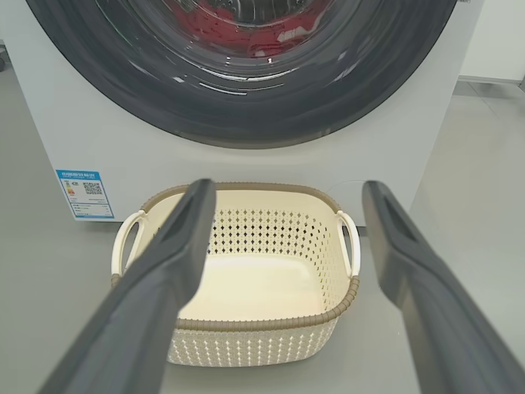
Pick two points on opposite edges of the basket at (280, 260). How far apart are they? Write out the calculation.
Real size: about 23.6 cm
Endpoints: (249, 365), (302, 187)
Apparent size = sqrt((302 - 249)^2 + (365 - 187)^2) = 186 px
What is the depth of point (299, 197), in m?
0.54
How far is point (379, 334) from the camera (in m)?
0.54
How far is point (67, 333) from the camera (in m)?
0.46
